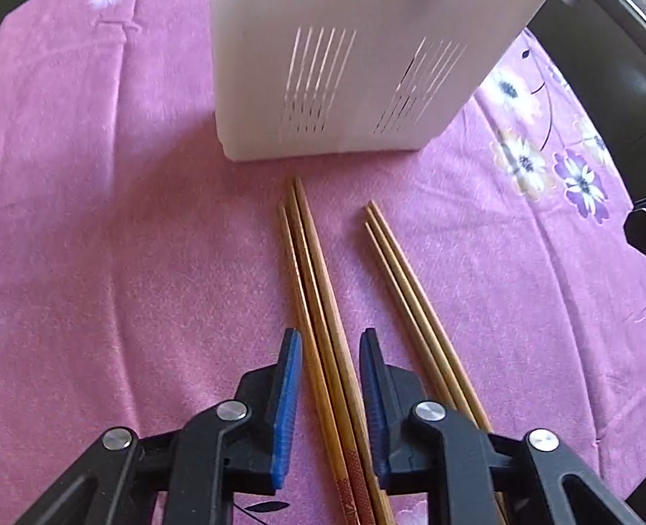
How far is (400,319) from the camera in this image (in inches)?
7.56

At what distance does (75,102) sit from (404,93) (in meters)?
0.211

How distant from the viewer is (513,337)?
0.202 m

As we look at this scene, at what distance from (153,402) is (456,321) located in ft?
0.539

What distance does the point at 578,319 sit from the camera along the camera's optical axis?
216 mm

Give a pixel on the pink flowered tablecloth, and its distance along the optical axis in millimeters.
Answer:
[91,217], 175 millimeters

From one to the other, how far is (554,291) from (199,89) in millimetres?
274

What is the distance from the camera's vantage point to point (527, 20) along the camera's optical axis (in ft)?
0.392

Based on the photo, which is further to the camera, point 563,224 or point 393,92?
point 563,224

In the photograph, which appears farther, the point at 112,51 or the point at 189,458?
the point at 112,51

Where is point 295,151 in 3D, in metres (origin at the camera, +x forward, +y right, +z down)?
(0.203, -0.016, -0.062)

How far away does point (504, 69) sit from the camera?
0.953 feet

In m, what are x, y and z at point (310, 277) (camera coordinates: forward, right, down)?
(0.187, -0.006, 0.007)

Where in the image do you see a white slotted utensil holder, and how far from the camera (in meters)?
[363, 35], 0.125 meters

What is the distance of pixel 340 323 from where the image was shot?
182 mm

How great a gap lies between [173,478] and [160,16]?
1.034 ft

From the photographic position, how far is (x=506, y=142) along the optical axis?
0.833 feet

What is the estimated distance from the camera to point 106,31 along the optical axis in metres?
0.218

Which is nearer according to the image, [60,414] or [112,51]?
[60,414]
